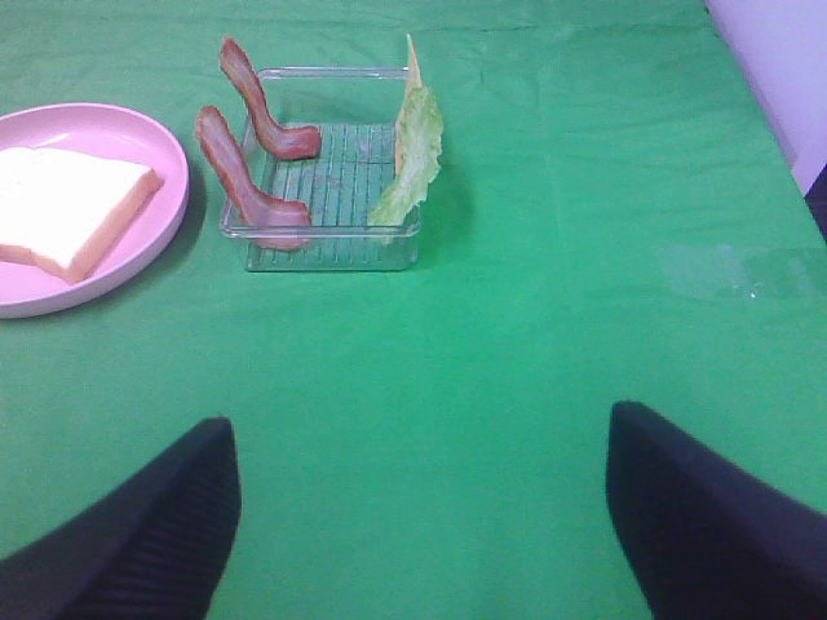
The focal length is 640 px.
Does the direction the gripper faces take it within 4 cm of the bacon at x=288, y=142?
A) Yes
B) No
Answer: B) No
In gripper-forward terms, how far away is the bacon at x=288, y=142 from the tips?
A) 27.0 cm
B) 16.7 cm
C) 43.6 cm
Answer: C) 43.6 cm
